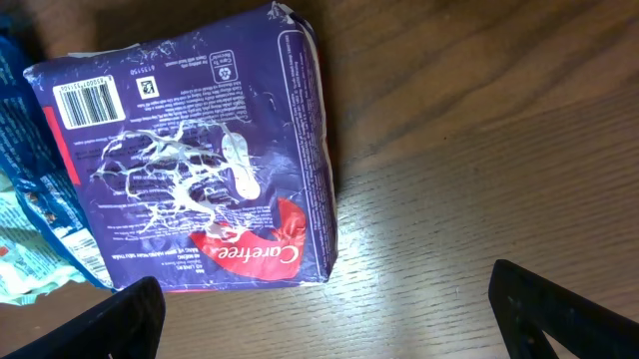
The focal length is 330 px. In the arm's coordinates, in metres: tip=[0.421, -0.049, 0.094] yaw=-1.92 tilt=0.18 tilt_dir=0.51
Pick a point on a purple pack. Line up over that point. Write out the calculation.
Purple pack: at (185, 114)
Going straight down, the gripper lands at: (334, 217)
Gap right in the image ≈ -0.061 m
Gap up in the image ≈ 0.047 m
Image right, in the arm's axes = (cos(yaw), sin(yaw)) = (cos(-1.92), sin(-1.92)) = (-0.342, -0.940)
Image up, in the arm's axes = (-sin(yaw), cos(yaw)) = (0.940, -0.342)
Move = gap right * image right + gap up * image up = -0.061 * (-0.342, -0.940) + 0.047 * (0.940, -0.342) = (0.065, 0.041) m
New position = tip + move = (0.421, -0.049) + (0.065, 0.041) = (0.486, -0.008) m
Length of the move = sqrt(0.065^2 + 0.041^2) = 0.077 m
Lined up before the move (within 0.02 m)? 0.077 >= 0.02, so no
